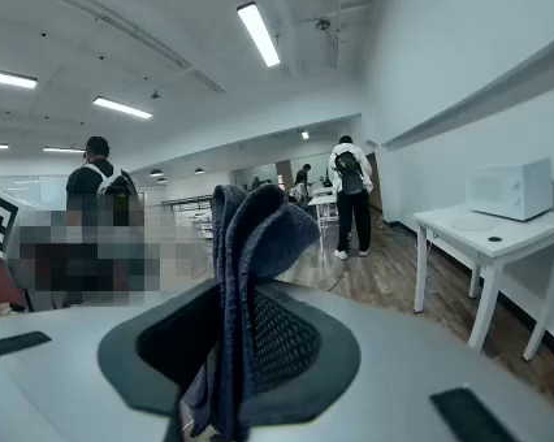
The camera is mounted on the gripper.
Of the pair point 164,90 and point 120,79, the one farther out is point 164,90.
Of the pair point 128,111 and point 289,104, the one farther out is point 289,104.
The depth of point 230,48 is 2.36 meters.
Point 330,234 sits 3.88 meters from the camera.
As the crow flies, point 289,104 to point 164,90 is 2.75 meters.
The distance from the camera to point 333,99 is 3.36 meters.
